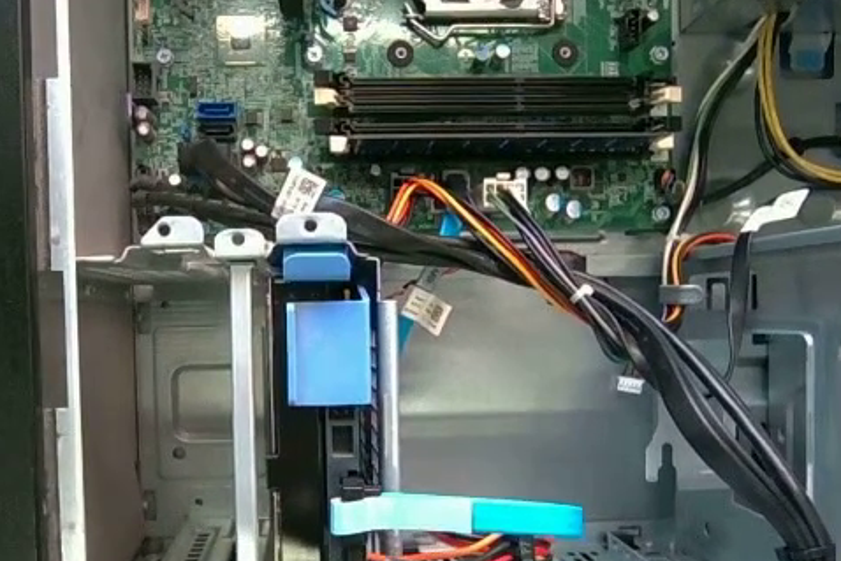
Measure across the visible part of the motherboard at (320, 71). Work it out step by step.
Physical size ≈ 24.4 cm
Endpoints: (132, 71), (671, 71)
Size in the image = 671 − 132 = 539 px
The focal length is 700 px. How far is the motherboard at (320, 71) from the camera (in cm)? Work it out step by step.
Depth = focal length × physical size / size in the image = 700 × 24.4 / 539 = 31.7 cm
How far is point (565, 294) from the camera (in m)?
0.263
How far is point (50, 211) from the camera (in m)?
0.160
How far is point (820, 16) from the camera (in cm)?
31.1
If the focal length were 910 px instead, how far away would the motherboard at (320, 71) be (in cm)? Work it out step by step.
Depth = focal length × physical size / size in the image = 910 × 24.4 / 539 = 41.2 cm
